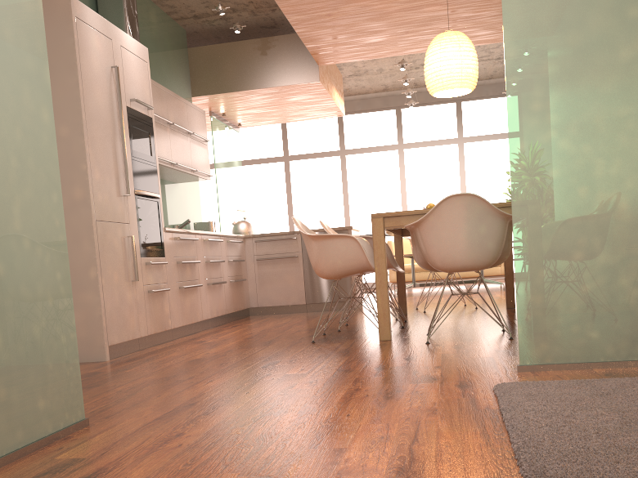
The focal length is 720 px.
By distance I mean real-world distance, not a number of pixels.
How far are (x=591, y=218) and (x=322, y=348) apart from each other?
1.93 m

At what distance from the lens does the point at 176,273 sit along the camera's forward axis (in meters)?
5.89

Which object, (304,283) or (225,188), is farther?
(225,188)

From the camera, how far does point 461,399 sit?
8.37 feet

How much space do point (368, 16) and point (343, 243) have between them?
125 inches

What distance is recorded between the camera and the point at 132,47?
5487 mm

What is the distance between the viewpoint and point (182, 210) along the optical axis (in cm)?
821

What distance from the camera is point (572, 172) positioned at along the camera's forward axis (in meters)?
3.04

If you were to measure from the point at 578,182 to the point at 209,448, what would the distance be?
1886mm

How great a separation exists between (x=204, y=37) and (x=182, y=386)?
22.1 feet

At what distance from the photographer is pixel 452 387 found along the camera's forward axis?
2.79 m

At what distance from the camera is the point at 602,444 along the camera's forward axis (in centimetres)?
176

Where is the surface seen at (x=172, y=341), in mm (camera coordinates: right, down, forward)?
(-1153, 804, 5624)

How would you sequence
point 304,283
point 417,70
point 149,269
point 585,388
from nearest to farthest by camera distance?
point 585,388 → point 149,269 → point 304,283 → point 417,70

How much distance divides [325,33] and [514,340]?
4.36m

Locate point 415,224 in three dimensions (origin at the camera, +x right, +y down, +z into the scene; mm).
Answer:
(575, -83, 4344)

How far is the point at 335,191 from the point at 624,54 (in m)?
10.1

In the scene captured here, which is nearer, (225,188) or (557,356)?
(557,356)

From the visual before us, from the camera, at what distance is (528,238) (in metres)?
3.06

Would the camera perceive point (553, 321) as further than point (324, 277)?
No

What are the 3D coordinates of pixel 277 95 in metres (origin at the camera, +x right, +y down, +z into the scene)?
(-0.51, -1.75, 9.14)

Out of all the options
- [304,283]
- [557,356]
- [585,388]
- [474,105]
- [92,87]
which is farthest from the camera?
[474,105]

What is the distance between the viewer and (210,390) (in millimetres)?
3134
